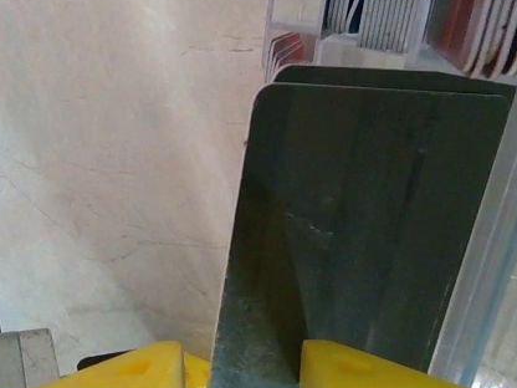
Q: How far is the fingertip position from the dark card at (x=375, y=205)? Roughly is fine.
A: It measures 4 centimeters.
